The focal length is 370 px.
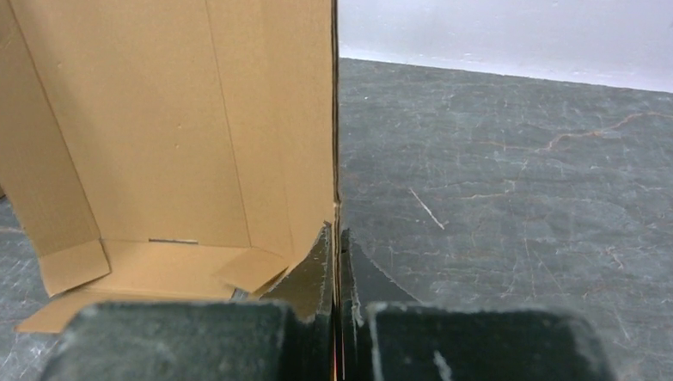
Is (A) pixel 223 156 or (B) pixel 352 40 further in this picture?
(B) pixel 352 40

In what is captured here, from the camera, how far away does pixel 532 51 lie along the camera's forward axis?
55.2 cm

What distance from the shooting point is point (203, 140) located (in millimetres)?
344

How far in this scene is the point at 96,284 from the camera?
0.38 m

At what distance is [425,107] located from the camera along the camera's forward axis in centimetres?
53.4

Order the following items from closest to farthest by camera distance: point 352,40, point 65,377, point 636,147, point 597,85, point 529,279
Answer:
point 65,377, point 529,279, point 636,147, point 597,85, point 352,40

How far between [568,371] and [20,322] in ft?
1.59

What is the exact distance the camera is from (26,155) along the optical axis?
1.150 ft

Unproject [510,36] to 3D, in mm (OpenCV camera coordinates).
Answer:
(265, -233, 557)

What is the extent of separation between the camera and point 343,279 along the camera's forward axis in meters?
0.09

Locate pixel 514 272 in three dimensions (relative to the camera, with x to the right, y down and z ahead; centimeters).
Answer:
(15.6, 7.2, 32.1)

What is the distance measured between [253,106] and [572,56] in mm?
481

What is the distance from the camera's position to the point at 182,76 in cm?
31.6

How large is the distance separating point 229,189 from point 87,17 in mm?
182

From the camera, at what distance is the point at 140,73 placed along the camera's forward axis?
323 millimetres

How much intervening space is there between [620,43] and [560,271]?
14.63 inches

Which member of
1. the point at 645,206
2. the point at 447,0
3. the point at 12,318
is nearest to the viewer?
the point at 645,206

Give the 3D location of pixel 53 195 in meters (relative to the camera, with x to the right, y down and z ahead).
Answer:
(-0.281, 0.005, 0.371)

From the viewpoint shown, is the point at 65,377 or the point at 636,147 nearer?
the point at 65,377

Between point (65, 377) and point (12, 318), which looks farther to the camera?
point (12, 318)

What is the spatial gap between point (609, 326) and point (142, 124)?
1.407ft

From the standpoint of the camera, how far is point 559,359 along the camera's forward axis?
3.0 centimetres

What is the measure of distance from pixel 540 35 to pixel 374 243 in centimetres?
41.7
